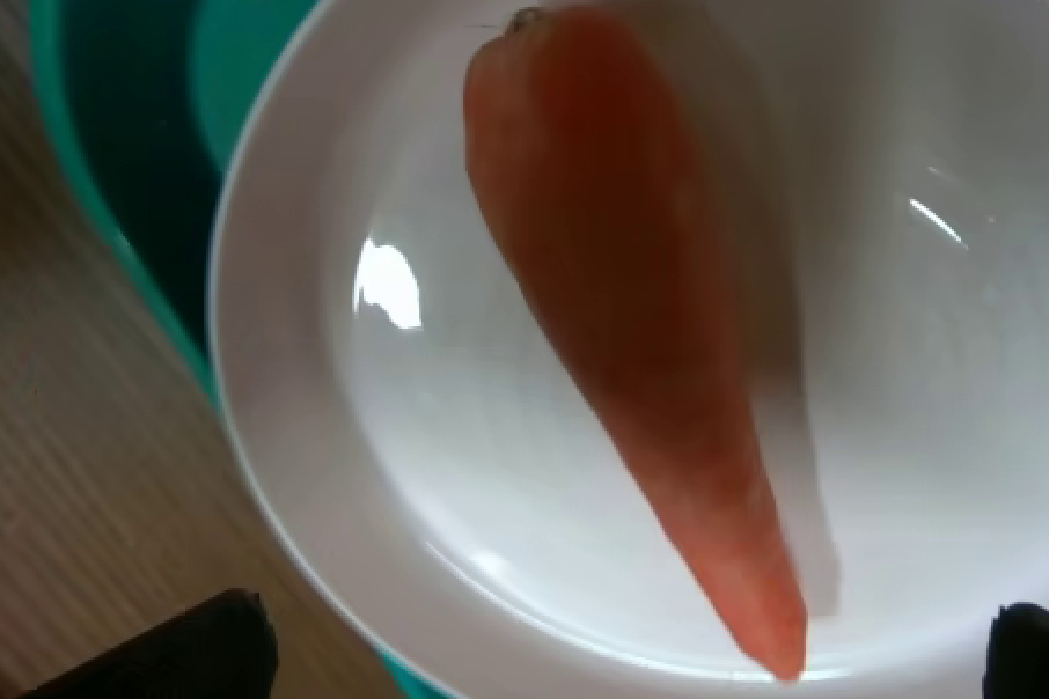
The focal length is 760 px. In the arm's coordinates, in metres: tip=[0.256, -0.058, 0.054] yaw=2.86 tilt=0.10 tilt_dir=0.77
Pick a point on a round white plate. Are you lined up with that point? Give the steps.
Round white plate: at (1047, 318)
Spot straight below the gripper: (638, 452)
Error right in the picture ≈ 0.070 m
Error up in the picture ≈ 0.019 m
Picture right, in the arm's axes = (cos(yaw), sin(yaw)) = (cos(2.86), sin(2.86)) = (-0.961, 0.278)
Picture up, in the arm's axes = (-sin(yaw), cos(yaw)) = (-0.278, -0.961)
Move = error right * picture right + error up * picture up = 0.070 * (-0.961, 0.278) + 0.019 * (-0.278, -0.961) = (-0.073, 0.001) m
Goal = tip + move = (0.256, -0.058) + (-0.073, 0.001) = (0.183, -0.057) m
Length of the move = sqrt((-0.073)^2 + 0.001^2) = 0.073 m
Lined up (within 0.02 m)? 0.073 >= 0.02, so no
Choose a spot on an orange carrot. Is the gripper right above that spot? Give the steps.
Orange carrot: at (631, 346)
Spot straight below the gripper: (638, 452)
Error right in the picture ≈ -0.001 m
Error up in the picture ≈ 0.022 m
Picture right, in the arm's axes = (cos(yaw), sin(yaw)) = (cos(2.86), sin(2.86)) = (-0.961, 0.278)
Picture up, in the arm's axes = (-sin(yaw), cos(yaw)) = (-0.278, -0.961)
Move = error right * picture right + error up * picture up = -0.001 * (-0.961, 0.278) + 0.022 * (-0.278, -0.961) = (-0.005, -0.021) m
Goal = tip + move = (0.256, -0.058) + (-0.005, -0.021) = (0.251, -0.079) m
Length of the move = sqrt((-0.005)^2 + (-0.021)^2) = 0.022 m
Lined up (within 0.02 m)? 0.022 >= 0.02, so no
